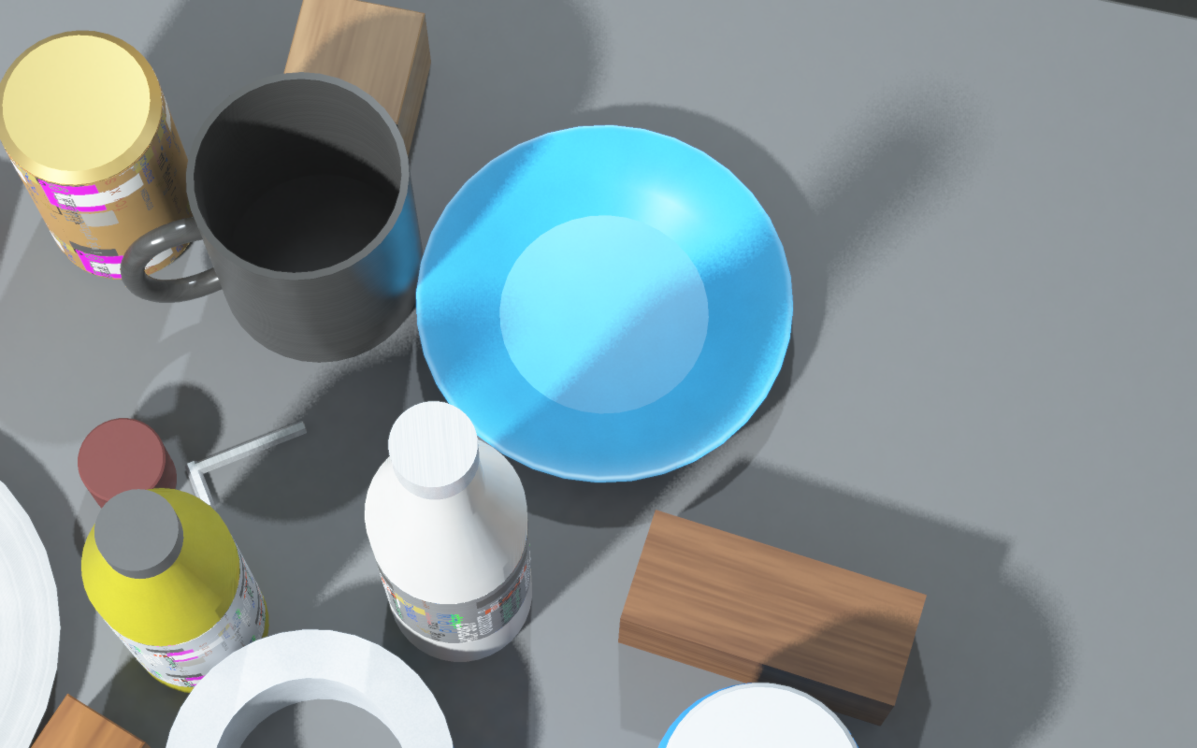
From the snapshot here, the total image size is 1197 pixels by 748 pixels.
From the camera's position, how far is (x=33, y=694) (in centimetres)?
106.7

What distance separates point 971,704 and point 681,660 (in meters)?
0.122

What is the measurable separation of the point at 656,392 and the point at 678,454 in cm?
3.7

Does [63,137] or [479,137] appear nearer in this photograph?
[63,137]

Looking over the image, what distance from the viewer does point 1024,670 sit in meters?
1.094

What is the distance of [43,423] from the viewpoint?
1.121 m

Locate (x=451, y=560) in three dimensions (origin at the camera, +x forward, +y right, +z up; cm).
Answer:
(94.5, -5.3, -6.7)

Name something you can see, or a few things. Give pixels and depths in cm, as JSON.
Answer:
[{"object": "block", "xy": [771, 617], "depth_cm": 104.9}, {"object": "hex key", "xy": [236, 454], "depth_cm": 111.2}]

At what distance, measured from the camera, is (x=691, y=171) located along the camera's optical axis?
1138mm

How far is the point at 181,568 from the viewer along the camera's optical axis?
955mm

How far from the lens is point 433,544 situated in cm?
93.6

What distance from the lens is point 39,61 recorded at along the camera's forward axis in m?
1.038

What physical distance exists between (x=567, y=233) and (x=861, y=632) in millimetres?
225

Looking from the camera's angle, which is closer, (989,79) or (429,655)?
(429,655)

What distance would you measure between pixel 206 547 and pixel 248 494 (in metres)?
0.146

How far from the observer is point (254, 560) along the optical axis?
43.48 inches

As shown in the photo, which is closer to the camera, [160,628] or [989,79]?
[160,628]

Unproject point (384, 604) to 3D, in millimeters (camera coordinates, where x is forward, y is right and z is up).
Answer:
(1099, -90, -97)
